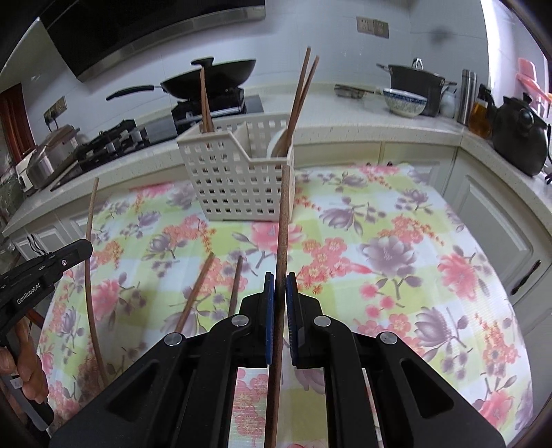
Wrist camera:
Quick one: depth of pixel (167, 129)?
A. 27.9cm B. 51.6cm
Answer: B. 51.6cm
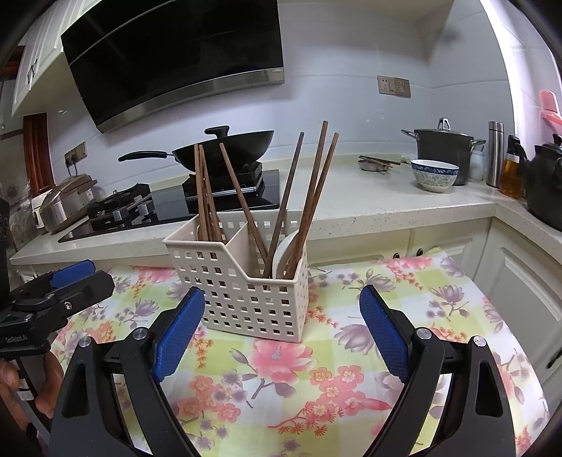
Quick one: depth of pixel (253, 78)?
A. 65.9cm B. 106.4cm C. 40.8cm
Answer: A. 65.9cm
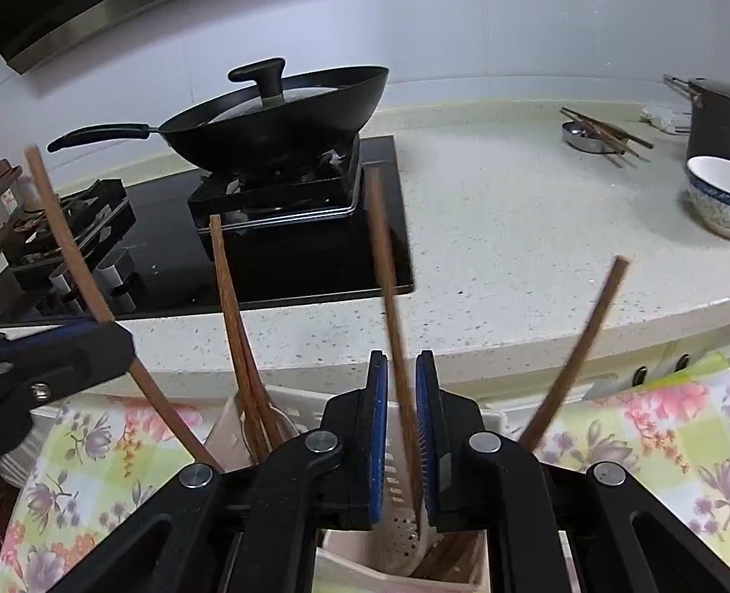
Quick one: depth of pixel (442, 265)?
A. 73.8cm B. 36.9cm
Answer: B. 36.9cm
